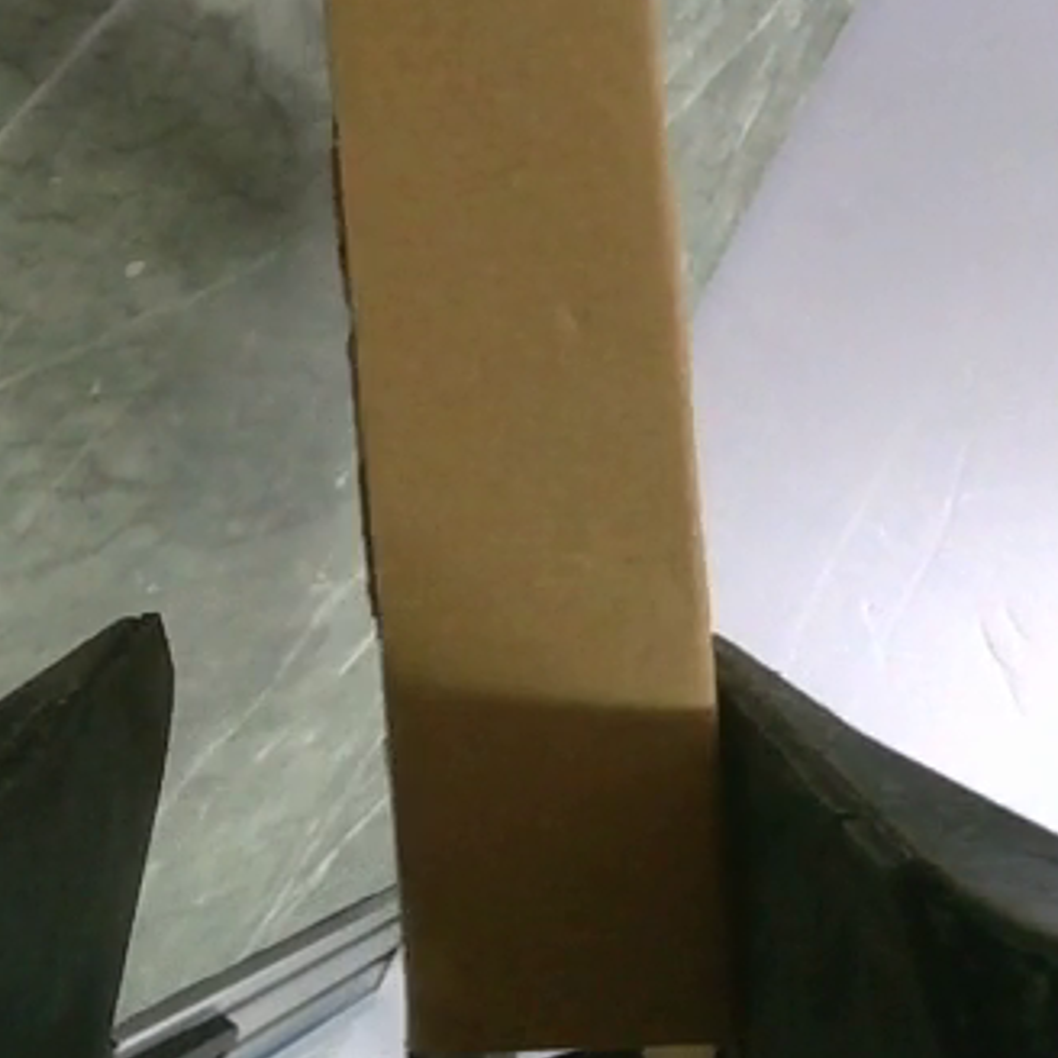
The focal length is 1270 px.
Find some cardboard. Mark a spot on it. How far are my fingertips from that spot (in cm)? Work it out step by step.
Where the fingertips would meet: at (442, 652), depth ≈ 14.9 cm
Cardboard: at (511, 233), depth ≈ 11.6 cm
Ahead = object depth - fingertip depth = 11.6 - 14.9 = -3.3 cm
Right of the fingertips ≈ 0.6 cm
Down from the fingertips ≈ -4.2 cm
Total distance = sqrt(ahead^2 + right^2 + down^2) = sqrt((-3.3)^2 + 0.6^2 + (-4.2)^2) = 5.4 cm
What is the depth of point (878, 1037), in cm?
8.0
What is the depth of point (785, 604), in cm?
62.8
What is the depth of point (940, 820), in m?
0.087
